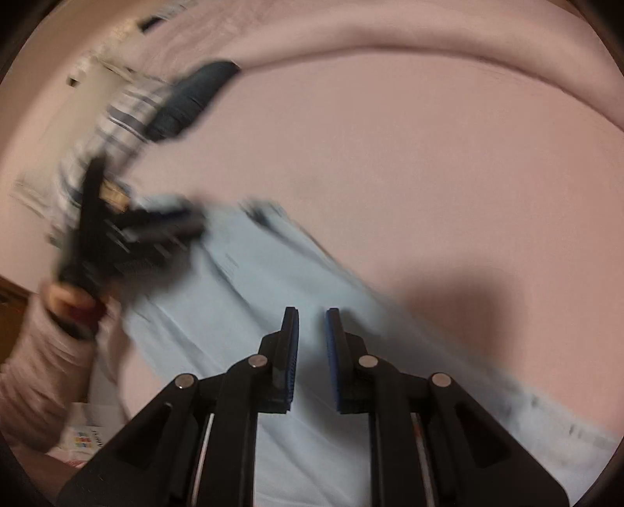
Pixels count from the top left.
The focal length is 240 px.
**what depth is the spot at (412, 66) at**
around 234 mm

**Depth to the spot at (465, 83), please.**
around 191 mm

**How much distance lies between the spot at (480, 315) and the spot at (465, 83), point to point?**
around 270 mm

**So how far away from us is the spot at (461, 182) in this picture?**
around 161 mm

